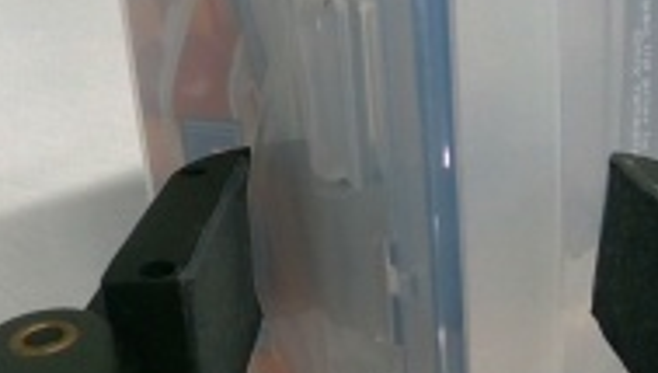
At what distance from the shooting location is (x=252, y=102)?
107mm

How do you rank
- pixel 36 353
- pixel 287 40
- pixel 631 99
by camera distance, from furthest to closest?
pixel 631 99, pixel 287 40, pixel 36 353

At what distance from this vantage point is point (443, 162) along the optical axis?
88 millimetres

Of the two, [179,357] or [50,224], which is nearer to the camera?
[179,357]

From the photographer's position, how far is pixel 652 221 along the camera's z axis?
3.57 inches

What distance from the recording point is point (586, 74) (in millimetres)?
125

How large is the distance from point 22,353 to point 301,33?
4.9 centimetres

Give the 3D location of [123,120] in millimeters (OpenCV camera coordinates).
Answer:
(-48, -15, 183)

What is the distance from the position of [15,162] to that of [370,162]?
0.101 metres

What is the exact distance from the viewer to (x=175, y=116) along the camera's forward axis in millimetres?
128

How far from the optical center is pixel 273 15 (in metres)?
0.100

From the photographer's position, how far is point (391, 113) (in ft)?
0.290

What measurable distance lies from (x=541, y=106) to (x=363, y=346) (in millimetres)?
45

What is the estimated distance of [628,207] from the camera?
0.098 m

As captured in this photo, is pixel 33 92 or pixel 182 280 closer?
pixel 182 280

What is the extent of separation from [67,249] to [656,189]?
11.6 cm

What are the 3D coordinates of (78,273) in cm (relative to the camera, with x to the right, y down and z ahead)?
(-5.1, 1.8, 15.7)

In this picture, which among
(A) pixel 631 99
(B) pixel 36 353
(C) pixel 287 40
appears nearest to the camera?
(B) pixel 36 353

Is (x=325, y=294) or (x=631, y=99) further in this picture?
(x=631, y=99)

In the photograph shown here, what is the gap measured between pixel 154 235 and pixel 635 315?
61 mm

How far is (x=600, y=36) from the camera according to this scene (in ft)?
0.420

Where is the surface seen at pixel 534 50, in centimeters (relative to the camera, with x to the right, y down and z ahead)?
(3.0, -1.9, 10.8)

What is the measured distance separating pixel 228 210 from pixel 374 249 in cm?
1.9
